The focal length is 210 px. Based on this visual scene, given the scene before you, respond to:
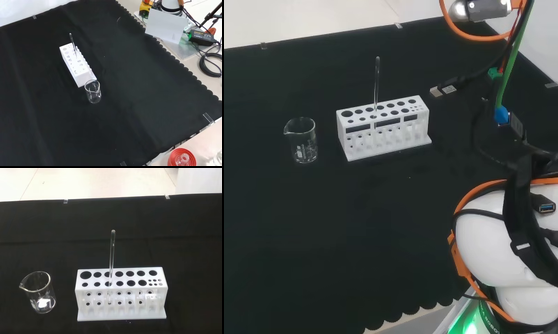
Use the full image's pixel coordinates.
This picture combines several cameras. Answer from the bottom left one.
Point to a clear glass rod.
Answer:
[111,264]

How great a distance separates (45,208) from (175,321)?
0.761 metres

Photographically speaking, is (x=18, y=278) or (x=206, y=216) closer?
(x=18, y=278)

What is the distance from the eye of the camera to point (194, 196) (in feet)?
3.509

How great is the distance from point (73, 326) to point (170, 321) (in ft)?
0.813

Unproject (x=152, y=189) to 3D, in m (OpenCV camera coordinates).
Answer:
(0.440, -0.669, 2.300)

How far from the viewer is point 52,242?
2.648ft

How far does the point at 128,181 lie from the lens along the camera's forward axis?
2.478 metres

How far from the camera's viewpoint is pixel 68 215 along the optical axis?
95.1cm

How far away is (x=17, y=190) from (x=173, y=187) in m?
1.686

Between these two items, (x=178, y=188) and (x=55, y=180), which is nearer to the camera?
(x=178, y=188)

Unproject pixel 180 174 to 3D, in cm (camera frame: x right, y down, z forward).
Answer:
(59.8, -68.2, 187.9)

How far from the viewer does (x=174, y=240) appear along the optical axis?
80.6cm

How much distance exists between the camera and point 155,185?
2.388 metres

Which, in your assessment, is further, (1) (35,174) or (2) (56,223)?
(1) (35,174)

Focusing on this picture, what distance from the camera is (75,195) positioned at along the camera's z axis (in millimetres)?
2228

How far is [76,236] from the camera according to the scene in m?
0.832

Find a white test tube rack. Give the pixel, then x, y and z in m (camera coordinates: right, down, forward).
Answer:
(120, 293), at (0.021, 0.106, 0.526)

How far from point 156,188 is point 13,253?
190.3 cm

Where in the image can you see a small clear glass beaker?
(38,291)
